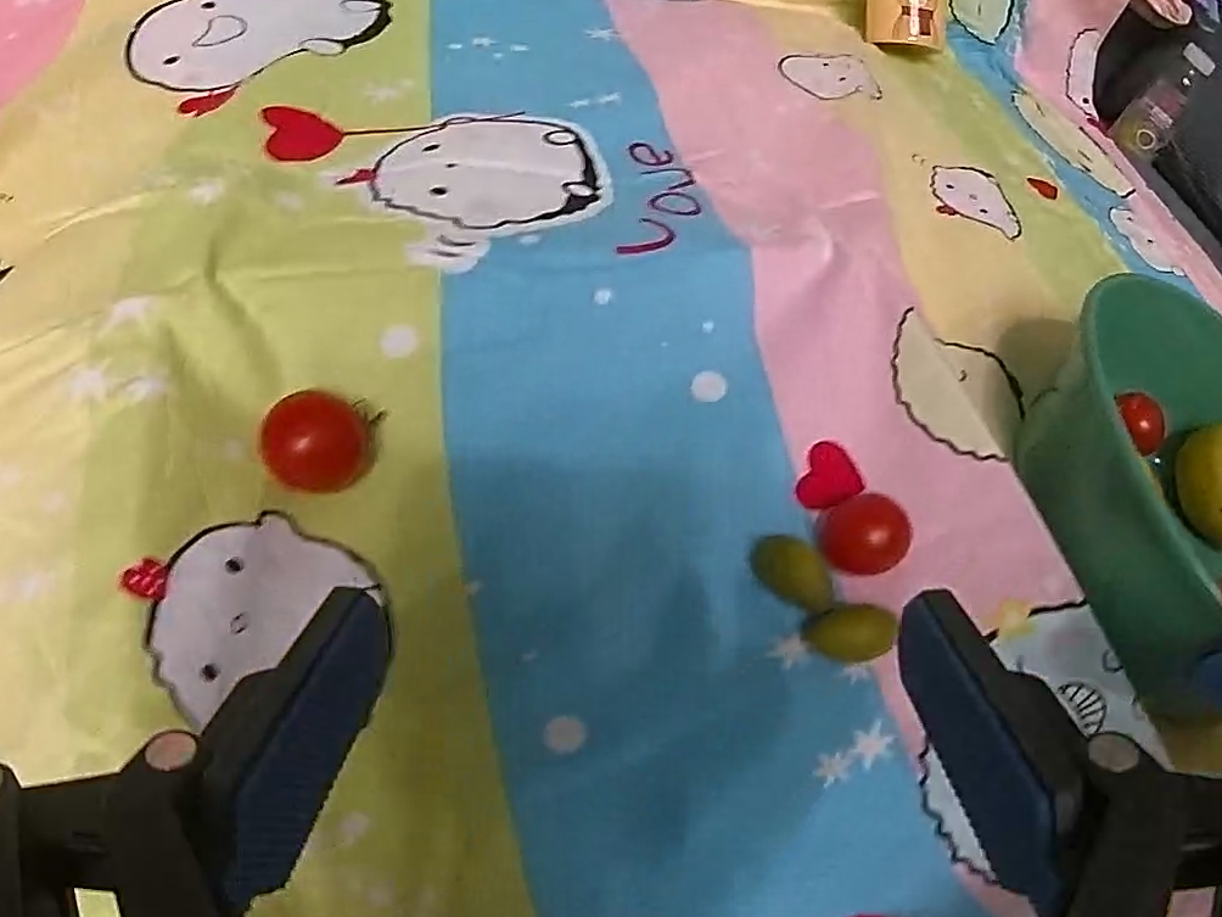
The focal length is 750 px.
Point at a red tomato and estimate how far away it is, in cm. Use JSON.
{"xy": [862, 535], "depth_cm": 23.2}
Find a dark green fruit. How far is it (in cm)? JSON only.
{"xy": [786, 568], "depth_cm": 22.6}
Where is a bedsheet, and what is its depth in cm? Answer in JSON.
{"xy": [429, 67], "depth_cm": 36.5}
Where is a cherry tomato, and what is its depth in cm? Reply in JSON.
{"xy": [1138, 408], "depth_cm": 31.1}
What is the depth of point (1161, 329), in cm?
30.1
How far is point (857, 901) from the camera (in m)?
0.170
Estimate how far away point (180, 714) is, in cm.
14.1
